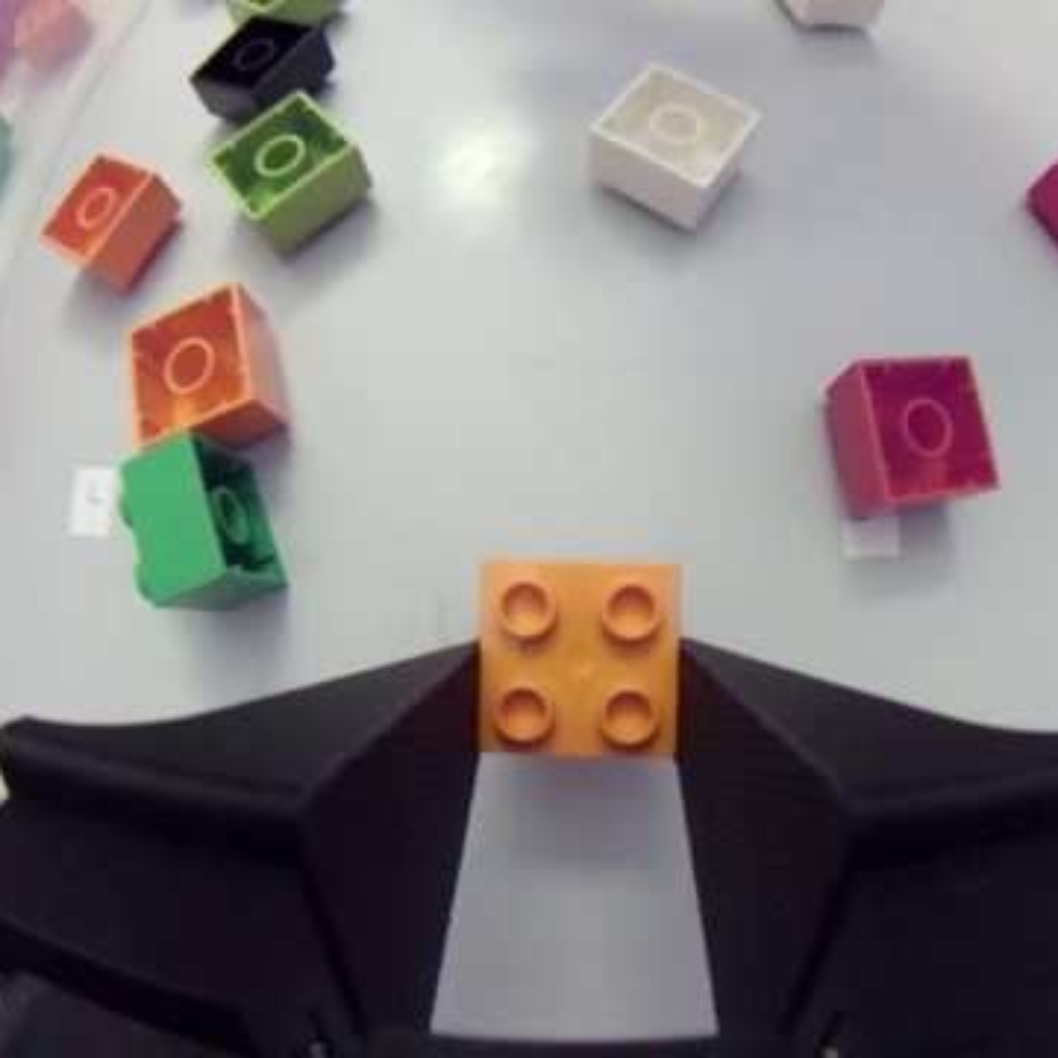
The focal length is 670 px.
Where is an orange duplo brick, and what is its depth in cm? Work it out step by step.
Pixel: (580, 618)
Opposite edges: (578, 562), (578, 753)
Size in the image = 753 − 562 = 191 px
Actual size ≈ 3.1 cm
Depth = focal length × actual size / size in the image = 670 × 3.1 / 191 = 10.9 cm
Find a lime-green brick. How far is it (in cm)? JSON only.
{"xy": [292, 166], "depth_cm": 14.1}
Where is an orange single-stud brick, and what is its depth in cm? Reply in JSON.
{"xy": [201, 351], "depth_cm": 13.3}
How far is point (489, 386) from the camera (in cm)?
15.2
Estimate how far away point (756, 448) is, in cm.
15.0
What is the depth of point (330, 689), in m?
0.07
